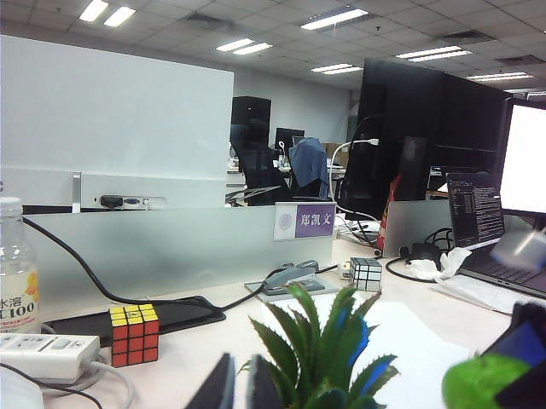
the move, not forward, that aims the claw at the green apple? 16.0cm right, 19.6cm down.
What's the along-axis gap between the gripper tips and the power strip? About 23.1cm.
How far forward of the tool tip is the green apple, along the tool axis? About 13.9cm.
Which way, and how far, should the hand shift sideways to be centered on the power strip? 24.8cm left.
